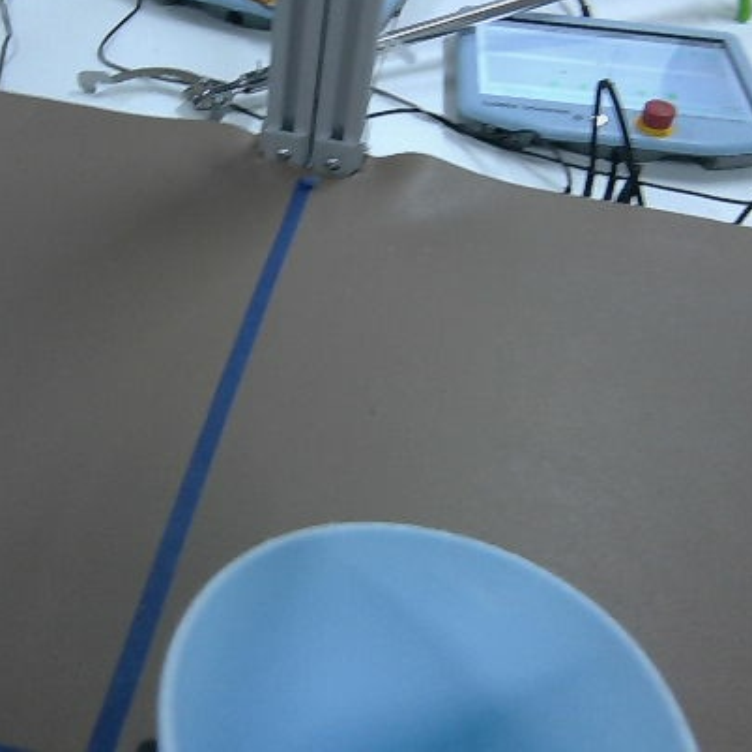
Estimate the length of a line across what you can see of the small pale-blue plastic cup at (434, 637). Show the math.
Physical size ≈ 9.3 cm
Endpoints: (174, 637), (629, 637)
Apparent size = 629 - 174 = 455 px
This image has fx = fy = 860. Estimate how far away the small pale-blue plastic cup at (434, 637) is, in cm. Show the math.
Distance from the camera = focal length × physical size / apparent size = 860 × 9.3 / 455 = 17.6 cm
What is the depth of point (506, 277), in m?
0.53
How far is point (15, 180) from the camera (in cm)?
56.7
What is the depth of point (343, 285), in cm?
51.2
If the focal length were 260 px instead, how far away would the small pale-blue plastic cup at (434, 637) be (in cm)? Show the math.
Distance from the camera = focal length × physical size / apparent size = 260 × 9.3 / 455 = 5.3 cm
